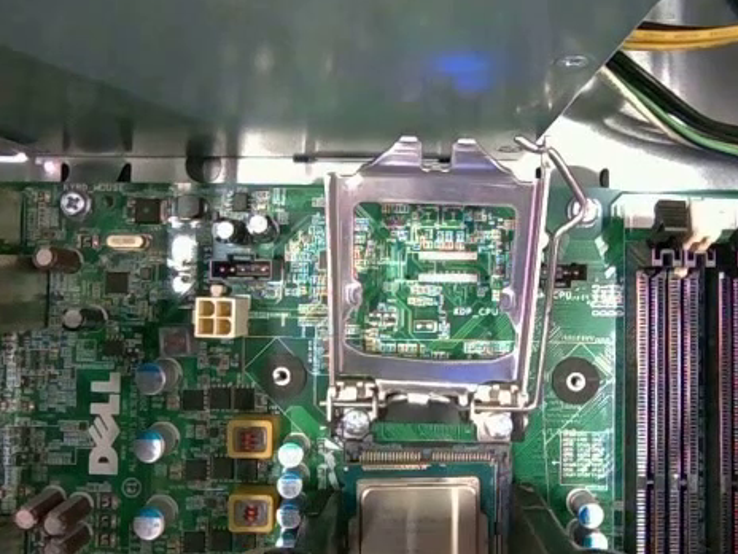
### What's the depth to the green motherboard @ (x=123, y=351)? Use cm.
The green motherboard @ (x=123, y=351) sits about 16.8 centimeters away.

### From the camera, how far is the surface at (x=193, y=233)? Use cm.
16.7 centimeters or so.

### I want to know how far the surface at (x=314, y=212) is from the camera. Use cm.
Somewhere near 16.5 centimeters.

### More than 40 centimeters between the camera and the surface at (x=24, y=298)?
No.

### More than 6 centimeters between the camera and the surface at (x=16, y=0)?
Yes.

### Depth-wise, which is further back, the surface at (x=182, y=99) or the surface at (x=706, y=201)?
the surface at (x=706, y=201)

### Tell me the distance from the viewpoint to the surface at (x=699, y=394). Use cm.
It's roughly 15.4 centimeters from the lens.

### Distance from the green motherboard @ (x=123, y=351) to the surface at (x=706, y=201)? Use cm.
Estimated: 15.0 centimeters.

